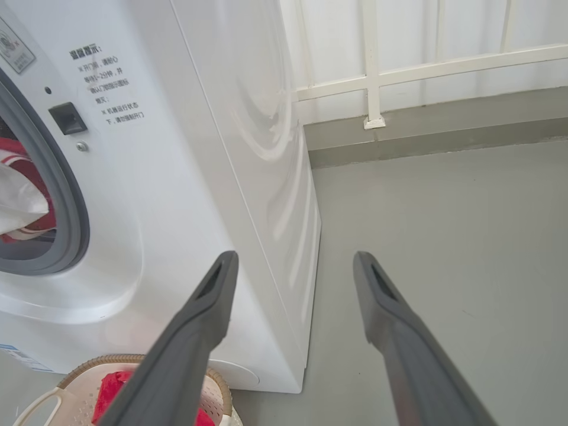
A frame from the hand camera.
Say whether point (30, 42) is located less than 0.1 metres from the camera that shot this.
No
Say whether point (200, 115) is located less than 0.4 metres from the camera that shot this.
Yes
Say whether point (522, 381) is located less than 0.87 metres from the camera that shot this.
Yes
